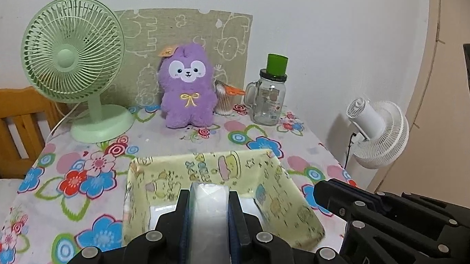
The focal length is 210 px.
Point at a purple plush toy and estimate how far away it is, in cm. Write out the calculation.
Location: (186, 75)
Edges: (162, 88), (212, 83)
Apparent size = sqrt((212 - 162)^2 + (88 - 83)^2) = 50 px
Physical size ≈ 12.3 cm
Distance from the camera = focal length * physical size / apparent size = 210 * 12.3 / 50 = 51.7 cm
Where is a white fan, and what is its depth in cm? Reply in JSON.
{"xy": [383, 126], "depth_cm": 57.7}
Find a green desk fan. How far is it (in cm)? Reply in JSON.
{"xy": [74, 41], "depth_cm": 27.4}
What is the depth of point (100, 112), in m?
0.47
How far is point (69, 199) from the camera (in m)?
0.30
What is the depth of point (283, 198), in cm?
24.7
